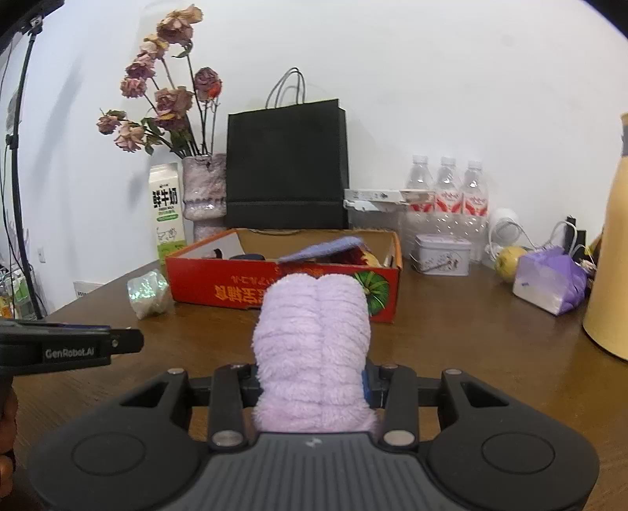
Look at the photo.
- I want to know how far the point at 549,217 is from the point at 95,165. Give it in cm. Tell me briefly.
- A string stretched from the point at 549,217 to the point at 95,165 would measure 140.8 centimetres.
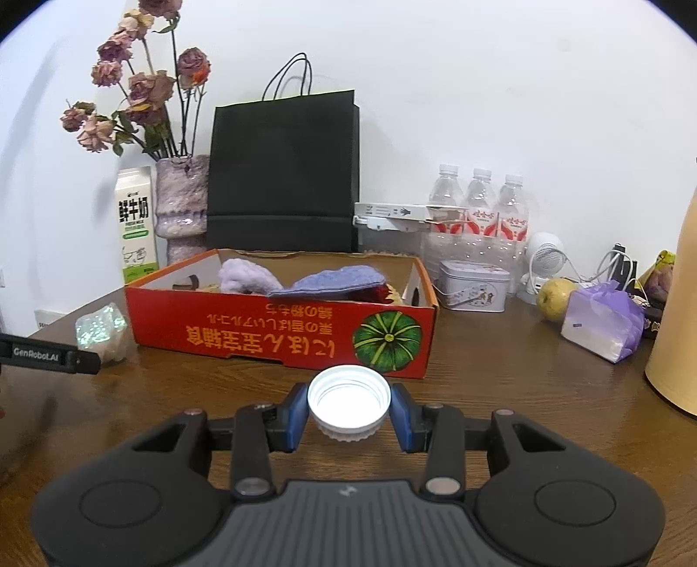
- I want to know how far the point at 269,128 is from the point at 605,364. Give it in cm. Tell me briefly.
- A string stretched from the point at 269,128 to the point at 605,364 would measure 58.2 centimetres.
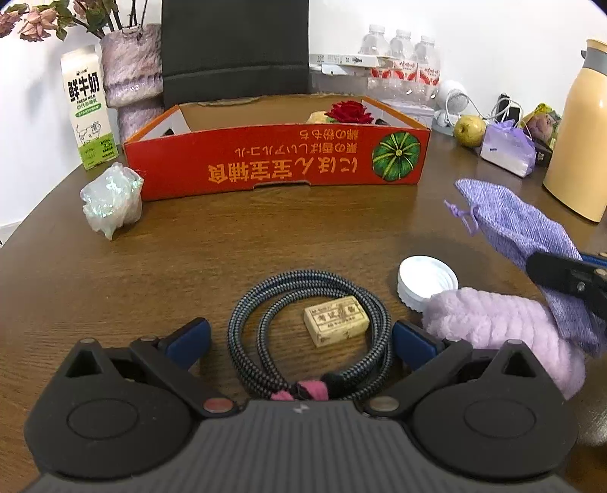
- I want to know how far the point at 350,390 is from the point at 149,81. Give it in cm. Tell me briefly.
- A string stretched from the point at 350,390 to the point at 149,81 would measure 52.6 centimetres.
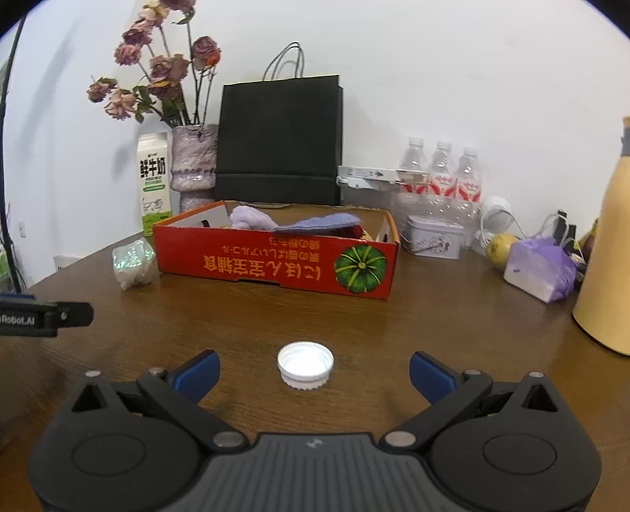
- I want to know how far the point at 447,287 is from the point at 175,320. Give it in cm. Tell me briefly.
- A string stretched from the point at 447,287 to the point at 175,320 would measure 34.9 centimetres.
